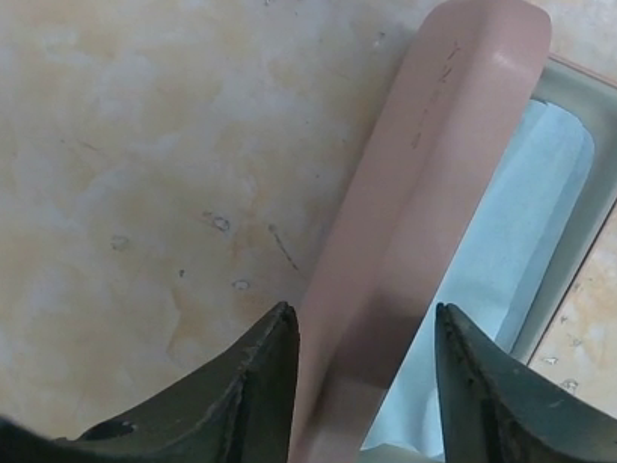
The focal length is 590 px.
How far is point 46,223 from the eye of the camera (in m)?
0.228

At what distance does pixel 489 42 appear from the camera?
114 mm

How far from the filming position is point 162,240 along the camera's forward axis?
0.224 meters

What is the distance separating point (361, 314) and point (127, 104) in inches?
5.04

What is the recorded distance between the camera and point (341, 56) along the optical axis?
0.651 ft

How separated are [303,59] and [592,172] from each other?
10.6 cm

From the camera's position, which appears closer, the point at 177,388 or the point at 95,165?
the point at 177,388

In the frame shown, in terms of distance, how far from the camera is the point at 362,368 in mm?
133

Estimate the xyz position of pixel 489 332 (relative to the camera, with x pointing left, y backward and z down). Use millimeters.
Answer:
(-67, -213, 37)

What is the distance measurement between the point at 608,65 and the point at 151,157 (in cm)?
16.0

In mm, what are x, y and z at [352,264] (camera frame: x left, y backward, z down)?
(-11, -148, 8)

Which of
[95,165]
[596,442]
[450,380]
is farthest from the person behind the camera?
[95,165]

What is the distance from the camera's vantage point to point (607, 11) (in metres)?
0.182

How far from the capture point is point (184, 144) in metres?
0.213

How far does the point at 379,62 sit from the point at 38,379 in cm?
18.3

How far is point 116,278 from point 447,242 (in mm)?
147

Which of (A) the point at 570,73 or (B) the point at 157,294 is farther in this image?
(B) the point at 157,294

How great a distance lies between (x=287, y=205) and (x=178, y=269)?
0.048 m

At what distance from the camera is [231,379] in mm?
98

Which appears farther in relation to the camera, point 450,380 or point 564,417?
point 450,380

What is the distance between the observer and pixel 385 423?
22.8 cm

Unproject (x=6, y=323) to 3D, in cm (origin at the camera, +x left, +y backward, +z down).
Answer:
(11.8, -24.1, 3.6)

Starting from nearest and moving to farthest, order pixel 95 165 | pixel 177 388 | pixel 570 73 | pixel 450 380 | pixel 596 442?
1. pixel 596 442
2. pixel 177 388
3. pixel 450 380
4. pixel 570 73
5. pixel 95 165
